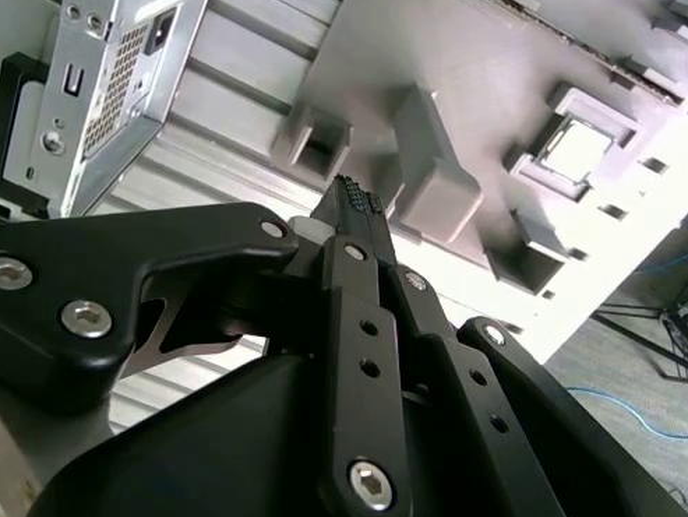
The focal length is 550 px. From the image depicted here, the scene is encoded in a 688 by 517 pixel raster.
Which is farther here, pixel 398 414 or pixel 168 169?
pixel 168 169

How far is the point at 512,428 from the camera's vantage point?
0.088 meters

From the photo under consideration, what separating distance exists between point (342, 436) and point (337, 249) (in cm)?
5.5

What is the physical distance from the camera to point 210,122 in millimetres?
369

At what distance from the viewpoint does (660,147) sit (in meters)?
0.378

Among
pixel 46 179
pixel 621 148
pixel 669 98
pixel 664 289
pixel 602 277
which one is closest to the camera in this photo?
pixel 46 179

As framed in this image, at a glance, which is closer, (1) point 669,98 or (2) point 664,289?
(1) point 669,98

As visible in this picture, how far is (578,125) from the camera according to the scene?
349mm

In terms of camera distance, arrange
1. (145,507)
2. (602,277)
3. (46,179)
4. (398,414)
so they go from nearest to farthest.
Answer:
1. (145,507)
2. (398,414)
3. (46,179)
4. (602,277)

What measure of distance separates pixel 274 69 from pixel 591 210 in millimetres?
239

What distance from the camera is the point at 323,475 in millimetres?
64

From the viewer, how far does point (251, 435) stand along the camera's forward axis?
7.2 cm

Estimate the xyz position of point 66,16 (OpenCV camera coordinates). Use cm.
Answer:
(-9.1, -7.9, 17.3)

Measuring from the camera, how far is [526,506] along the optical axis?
7.2 centimetres

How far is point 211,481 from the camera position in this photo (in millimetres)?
63

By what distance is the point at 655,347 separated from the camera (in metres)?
1.262

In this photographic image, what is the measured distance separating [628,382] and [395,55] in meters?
1.612

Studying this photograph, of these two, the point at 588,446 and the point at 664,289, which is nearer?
the point at 588,446

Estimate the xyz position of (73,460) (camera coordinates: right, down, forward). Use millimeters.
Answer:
(-30, 23, 60)

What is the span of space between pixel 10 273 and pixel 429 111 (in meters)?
0.267

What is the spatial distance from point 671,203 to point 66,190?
0.389 m

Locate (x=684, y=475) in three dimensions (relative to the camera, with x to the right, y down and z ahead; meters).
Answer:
(1.118, 0.714, 1.885)

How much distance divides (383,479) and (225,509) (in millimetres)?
19
